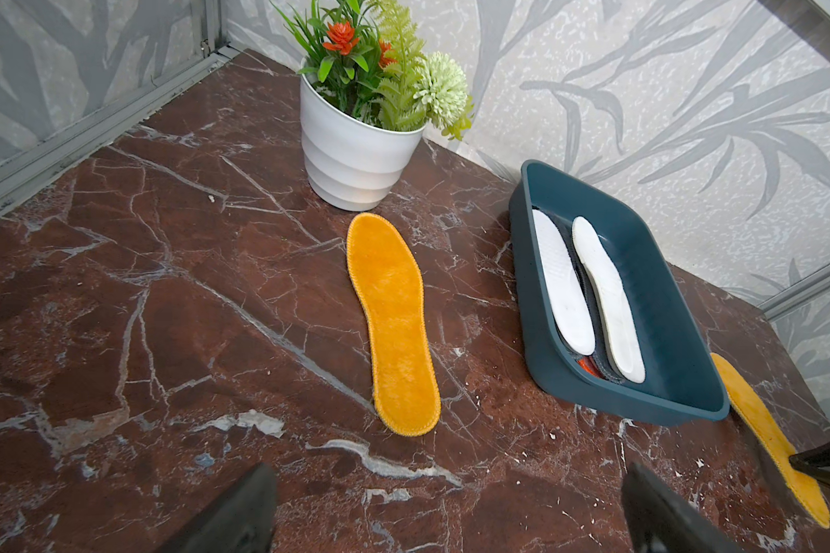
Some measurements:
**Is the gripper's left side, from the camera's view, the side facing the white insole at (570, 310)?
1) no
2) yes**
1

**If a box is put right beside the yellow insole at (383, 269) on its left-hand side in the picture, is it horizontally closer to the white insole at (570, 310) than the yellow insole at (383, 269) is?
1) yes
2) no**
2

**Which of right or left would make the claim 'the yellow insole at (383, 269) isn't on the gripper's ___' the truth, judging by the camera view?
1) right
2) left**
1

